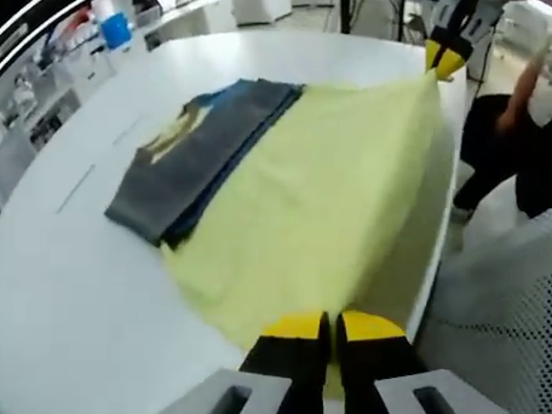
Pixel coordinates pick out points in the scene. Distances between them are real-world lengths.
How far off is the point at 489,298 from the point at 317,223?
162 mm

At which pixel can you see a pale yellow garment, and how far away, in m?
(320, 189), 0.258 m

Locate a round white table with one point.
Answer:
[78,282]

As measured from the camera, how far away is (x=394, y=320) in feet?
0.56

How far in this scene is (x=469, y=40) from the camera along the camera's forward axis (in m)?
0.18

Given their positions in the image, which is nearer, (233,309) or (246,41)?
(233,309)

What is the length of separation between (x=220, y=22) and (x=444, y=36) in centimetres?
315.3

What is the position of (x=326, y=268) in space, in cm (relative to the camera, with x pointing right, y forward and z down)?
(4.1, 20.7, 5.1)

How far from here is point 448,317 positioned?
6.11 inches

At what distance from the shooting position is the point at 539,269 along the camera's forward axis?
0.09m

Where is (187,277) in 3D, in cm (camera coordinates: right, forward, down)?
(-8.7, 23.0, 6.6)

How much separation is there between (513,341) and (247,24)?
4.75 metres

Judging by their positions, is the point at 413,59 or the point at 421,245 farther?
the point at 413,59

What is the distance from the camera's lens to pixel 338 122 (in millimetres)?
318

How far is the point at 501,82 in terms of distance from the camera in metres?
1.50

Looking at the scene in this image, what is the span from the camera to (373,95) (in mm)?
338

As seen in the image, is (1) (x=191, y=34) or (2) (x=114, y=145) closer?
(2) (x=114, y=145)

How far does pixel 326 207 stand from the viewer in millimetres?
243

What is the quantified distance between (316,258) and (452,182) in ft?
0.56

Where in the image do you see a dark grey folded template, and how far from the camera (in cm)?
(200,155), 32.9 cm
